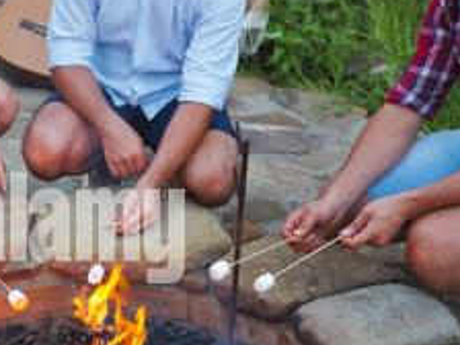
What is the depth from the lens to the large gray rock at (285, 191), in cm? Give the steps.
Opposite edges: (247, 182), (323, 182)
Physical size across the line of sight ≈ 30.0 cm
Size in pixels = 323 - 247 = 76 px
Focal length ≈ 1080 px
Distance = focal length × physical size / size in pixels = 1080 × 30.0 / 76 = 426.3 cm
